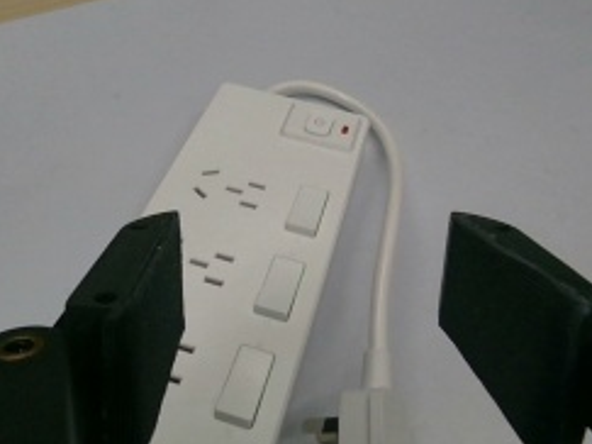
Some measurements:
How far is the glossy white rectangular power strip at (249, 286) away from the point at (252, 315)? In millimeters, please.
Answer: 14 mm
Give the 3D distance separating the point at (454, 3) and the point at (507, 42).
(a) 28 mm (b) 57 mm
Answer: (b) 57 mm
Checking: how far is the glossy white rectangular power strip at (249, 286) from my camera right now?
(a) 64 mm (b) 117 mm (c) 393 mm (d) 214 mm
Answer: (d) 214 mm
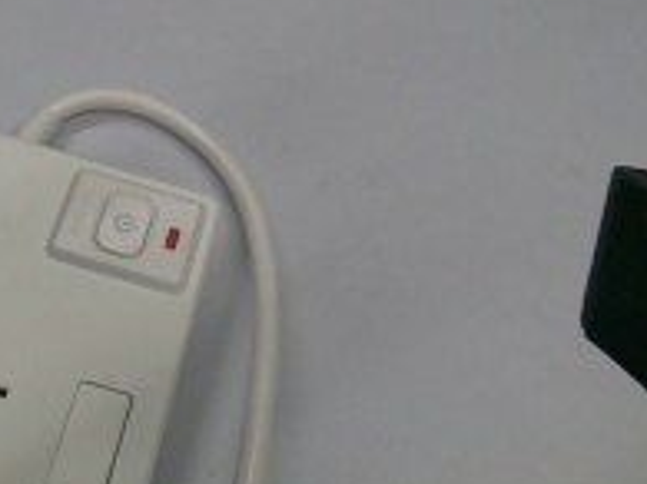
How far is the rocker switch at (127, 230) away from the white power strip at (34, 336)?
(a) 37 mm (b) 84 mm (c) 56 mm
Answer: (a) 37 mm
Give the 3D distance separating the point at (187, 227) and the point at (287, 482).
(a) 37 mm (b) 52 mm (c) 73 mm
Answer: (c) 73 mm
Checking: how far is the rocker switch at (127, 230) from my camera right now?
(a) 49 mm (b) 372 mm (c) 189 mm (d) 96 mm
Answer: (c) 189 mm
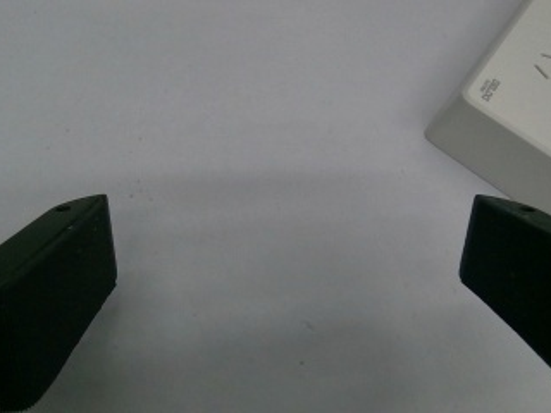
How far is the point at (434, 147) away from the point at (472, 55)?
(a) 134 mm (b) 41 mm (c) 74 mm
Answer: (c) 74 mm
Give the 3D distance separating the point at (431, 176) and the point at (142, 119).
(a) 203 mm (b) 113 mm
Answer: (b) 113 mm
Checking: how far is the point at (510, 164) from my camera right now?
(a) 144 mm (b) 33 mm (c) 69 mm
Answer: (a) 144 mm
